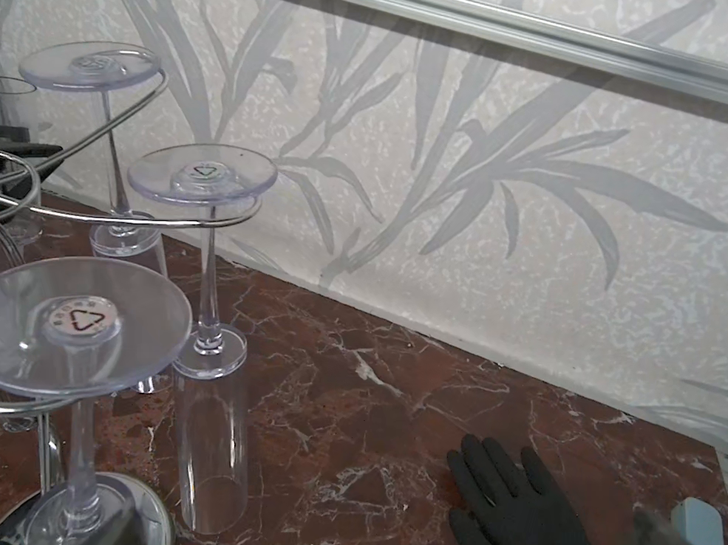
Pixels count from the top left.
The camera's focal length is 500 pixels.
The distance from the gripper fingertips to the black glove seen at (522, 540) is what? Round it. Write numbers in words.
Seventeen inches

